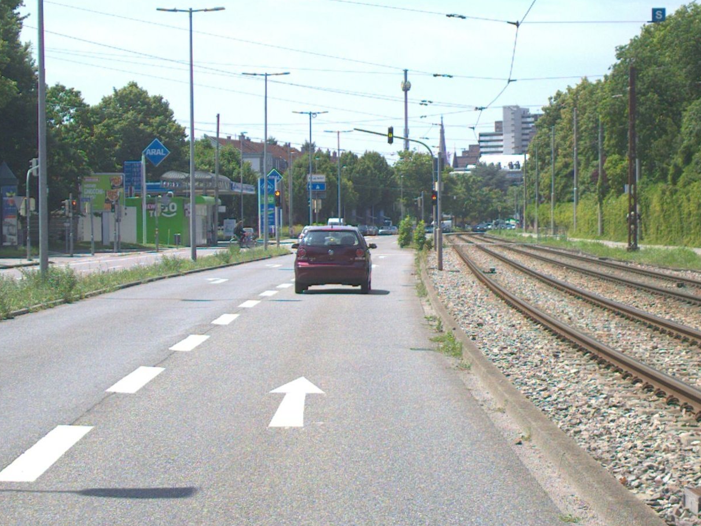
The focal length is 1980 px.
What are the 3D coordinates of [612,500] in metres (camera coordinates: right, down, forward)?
(1.33, 1.19, 10.06)

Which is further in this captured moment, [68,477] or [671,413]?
[671,413]

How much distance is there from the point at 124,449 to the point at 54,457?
649 mm

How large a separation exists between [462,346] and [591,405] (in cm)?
853

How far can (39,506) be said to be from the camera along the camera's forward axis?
10.3 meters

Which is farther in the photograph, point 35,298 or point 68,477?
point 35,298

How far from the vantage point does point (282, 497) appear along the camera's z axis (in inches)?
419

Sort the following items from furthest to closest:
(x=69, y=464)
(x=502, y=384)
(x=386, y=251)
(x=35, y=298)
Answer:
1. (x=386, y=251)
2. (x=35, y=298)
3. (x=502, y=384)
4. (x=69, y=464)

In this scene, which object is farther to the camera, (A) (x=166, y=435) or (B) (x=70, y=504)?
(A) (x=166, y=435)

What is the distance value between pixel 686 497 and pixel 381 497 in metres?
1.72

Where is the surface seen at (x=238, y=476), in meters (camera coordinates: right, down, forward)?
(-0.65, 1.22, 11.46)

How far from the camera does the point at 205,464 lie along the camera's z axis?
40.0 feet

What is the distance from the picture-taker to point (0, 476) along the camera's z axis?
11.5m

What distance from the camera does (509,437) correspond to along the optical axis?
1390 cm

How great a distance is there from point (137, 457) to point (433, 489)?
2330 mm

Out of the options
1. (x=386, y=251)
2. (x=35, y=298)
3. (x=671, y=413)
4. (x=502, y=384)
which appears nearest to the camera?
(x=671, y=413)

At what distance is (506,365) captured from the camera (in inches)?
779

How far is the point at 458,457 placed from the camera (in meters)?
12.8

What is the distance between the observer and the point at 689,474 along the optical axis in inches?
439

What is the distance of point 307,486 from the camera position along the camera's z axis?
11.1m

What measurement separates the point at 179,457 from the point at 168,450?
44 cm

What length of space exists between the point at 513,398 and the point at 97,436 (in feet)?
14.0

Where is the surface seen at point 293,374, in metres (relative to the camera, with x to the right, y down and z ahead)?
(-0.57, 1.11, 19.89)
